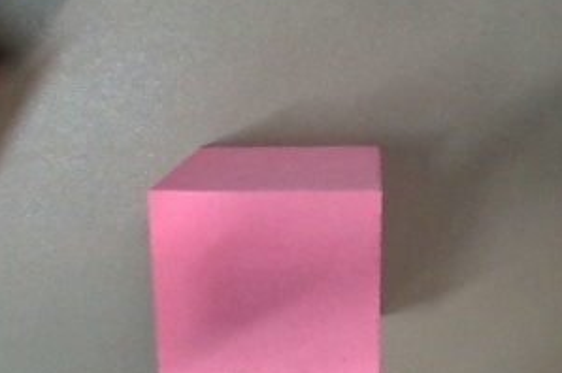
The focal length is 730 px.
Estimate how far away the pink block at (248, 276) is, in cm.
19.0
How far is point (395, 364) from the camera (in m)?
0.255
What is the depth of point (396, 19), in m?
0.229
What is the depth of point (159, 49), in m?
0.237
